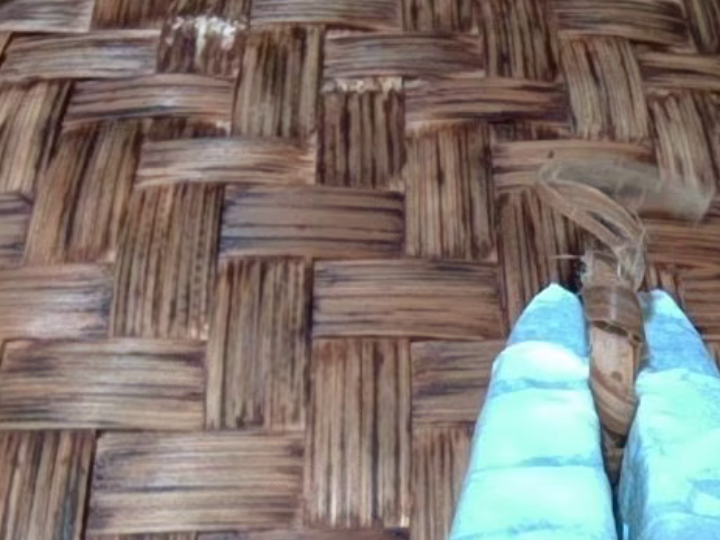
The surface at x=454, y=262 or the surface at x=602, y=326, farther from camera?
The surface at x=454, y=262
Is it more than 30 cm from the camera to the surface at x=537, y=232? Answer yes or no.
No
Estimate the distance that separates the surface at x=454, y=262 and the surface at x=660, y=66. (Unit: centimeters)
Roughly 5.2 cm
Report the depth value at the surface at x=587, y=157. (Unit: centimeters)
Roughly 15.5 cm
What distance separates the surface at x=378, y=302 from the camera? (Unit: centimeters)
Roughly 14.7 cm
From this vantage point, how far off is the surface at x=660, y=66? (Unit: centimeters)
Roughly 16.7 cm
